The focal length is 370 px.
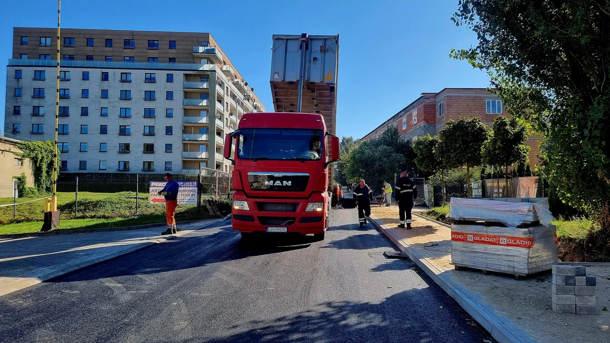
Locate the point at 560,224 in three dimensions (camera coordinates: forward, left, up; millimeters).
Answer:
(8984, -6265, -1292)

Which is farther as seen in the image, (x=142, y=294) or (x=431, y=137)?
(x=431, y=137)

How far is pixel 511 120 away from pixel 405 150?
974 inches

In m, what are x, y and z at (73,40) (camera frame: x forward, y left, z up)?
(48.28, 30.48, 17.20)

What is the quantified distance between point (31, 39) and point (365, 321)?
60116 millimetres

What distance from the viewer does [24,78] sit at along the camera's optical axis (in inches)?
1751

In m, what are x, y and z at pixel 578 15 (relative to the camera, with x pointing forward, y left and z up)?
(5.88, -4.38, 2.50)

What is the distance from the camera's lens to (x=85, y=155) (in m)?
44.5

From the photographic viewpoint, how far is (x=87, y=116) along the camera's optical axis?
44781 mm

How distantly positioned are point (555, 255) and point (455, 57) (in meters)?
4.98

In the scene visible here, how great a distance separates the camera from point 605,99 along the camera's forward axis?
237 inches

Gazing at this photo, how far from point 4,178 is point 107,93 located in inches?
818

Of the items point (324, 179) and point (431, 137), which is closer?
point (324, 179)

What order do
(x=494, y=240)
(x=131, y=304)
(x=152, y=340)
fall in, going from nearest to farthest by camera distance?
(x=152, y=340) < (x=131, y=304) < (x=494, y=240)

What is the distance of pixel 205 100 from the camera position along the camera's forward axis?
45.9 meters

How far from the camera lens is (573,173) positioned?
21.6 ft

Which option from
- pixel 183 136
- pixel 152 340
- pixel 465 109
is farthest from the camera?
pixel 183 136

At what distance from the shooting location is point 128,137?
148 feet

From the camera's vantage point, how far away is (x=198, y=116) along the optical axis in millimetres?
46656

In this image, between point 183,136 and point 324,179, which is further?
point 183,136

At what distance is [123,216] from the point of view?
15.5m

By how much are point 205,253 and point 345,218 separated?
10.2 metres

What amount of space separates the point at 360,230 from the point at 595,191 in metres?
6.99
